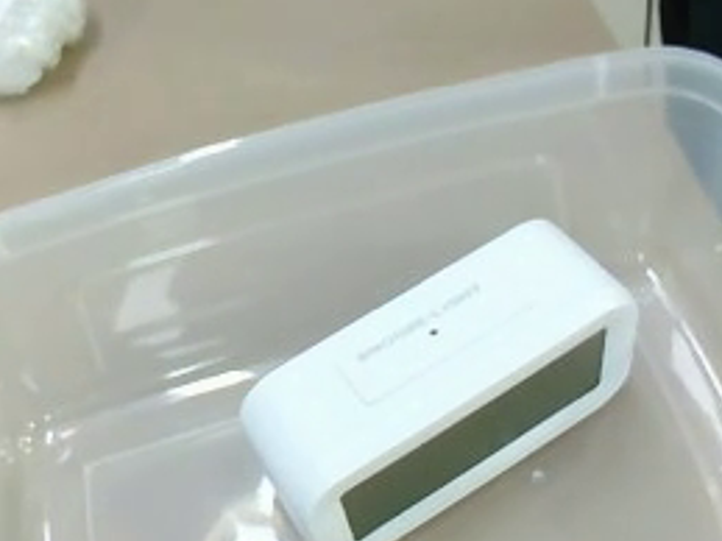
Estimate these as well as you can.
- hey which is further back, the point at (305, 422) or the point at (37, 478)
Answer in JSON.
- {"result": "point at (37, 478)"}
- For this image, is the camera closer to the point at (285, 112) or not, when compared with the point at (703, 71)? Answer in JSON.
- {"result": false}
- What's nearer the camera in this picture, the point at (492, 428) or the point at (227, 90)? Answer in JSON.
- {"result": "point at (492, 428)"}
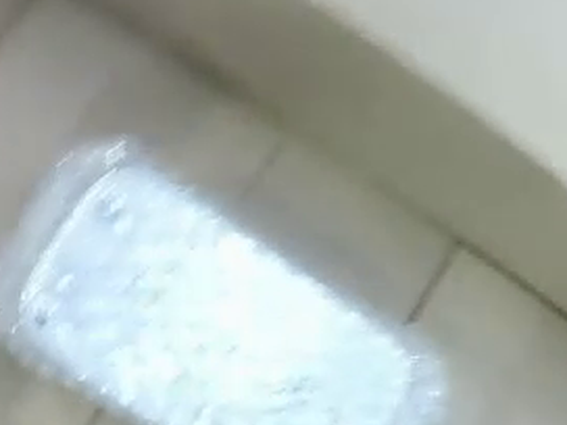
- For this image, is the camera closer to the point at (524, 184) or not, when compared with the point at (376, 198)? Answer in JSON.
- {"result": true}
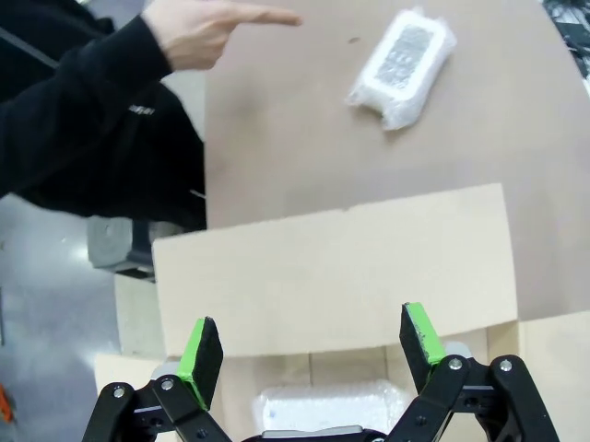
- For this image, is the camera closer to the point at (347, 373) or not, when compared with the point at (318, 80)? Answer in JSON.
- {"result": true}
